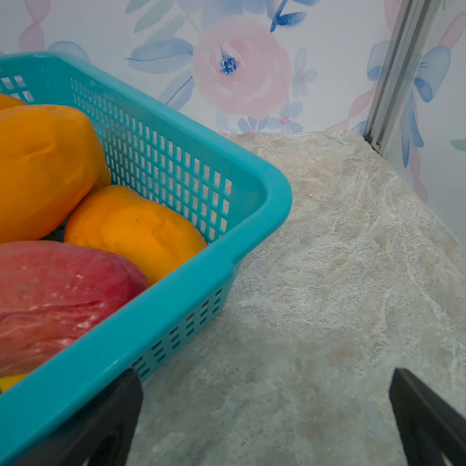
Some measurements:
- Tool tip moves 20cm along its heading. Still short of the yellow fruit at 121,224 afterwards?
(A) No (B) Yes
- (A)
- Tool tip moves 23cm along its heading. Still short of the teal basket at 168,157 afterwards?
(A) No (B) Yes
- (A)
- Does pointing the jaws straight at the yellow fruit at 121,224 require an upward or a downward shift in the gripper camera image?
(A) down (B) up
- (B)
- How should I move — left/right, up/down — so the gripper aims at the teal basket?
(A) right: 8.2cm, up: 4.5cm (B) right: 8.2cm, down: 4.5cm (C) left: 8.2cm, down: 4.5cm (D) left: 8.2cm, up: 4.5cm
- (D)
- How far do the fingertips need to slide left or right to match up with the yellow fruit at 121,224?
(A) right: 10.0cm (B) left: 10.0cm
- (B)
